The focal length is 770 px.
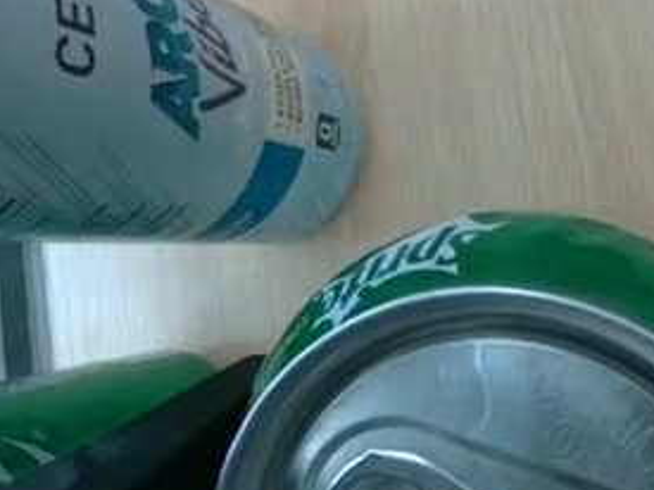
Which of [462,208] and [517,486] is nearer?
[517,486]

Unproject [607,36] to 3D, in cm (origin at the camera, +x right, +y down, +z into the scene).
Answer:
(6.8, -5.0, 17.8)

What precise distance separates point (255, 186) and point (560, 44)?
3.25 inches

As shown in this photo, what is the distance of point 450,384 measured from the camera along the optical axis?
76 millimetres

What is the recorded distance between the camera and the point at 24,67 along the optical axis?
0.364ft

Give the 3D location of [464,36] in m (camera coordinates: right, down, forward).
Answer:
(0.036, -0.053, 0.195)

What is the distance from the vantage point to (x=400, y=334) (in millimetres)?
78

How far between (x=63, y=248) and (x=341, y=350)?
194 millimetres

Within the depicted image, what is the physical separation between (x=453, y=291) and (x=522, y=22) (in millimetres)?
133

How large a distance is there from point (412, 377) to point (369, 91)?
14.1cm

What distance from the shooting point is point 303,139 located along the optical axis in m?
0.176

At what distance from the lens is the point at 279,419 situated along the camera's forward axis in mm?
82

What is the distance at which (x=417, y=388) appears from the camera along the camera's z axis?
0.077 meters

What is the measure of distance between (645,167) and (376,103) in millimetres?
72

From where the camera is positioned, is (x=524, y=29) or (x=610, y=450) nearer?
(x=610, y=450)

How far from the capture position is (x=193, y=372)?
0.695 feet

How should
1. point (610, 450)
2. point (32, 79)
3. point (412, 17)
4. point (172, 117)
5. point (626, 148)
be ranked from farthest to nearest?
1. point (412, 17)
2. point (626, 148)
3. point (172, 117)
4. point (32, 79)
5. point (610, 450)

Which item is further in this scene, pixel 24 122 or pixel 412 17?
pixel 412 17

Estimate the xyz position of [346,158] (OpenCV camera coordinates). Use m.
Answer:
(0.006, -0.022, 0.195)

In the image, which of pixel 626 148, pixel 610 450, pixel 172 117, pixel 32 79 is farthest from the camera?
pixel 626 148

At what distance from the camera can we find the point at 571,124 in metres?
0.182

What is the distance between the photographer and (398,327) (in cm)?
7.8
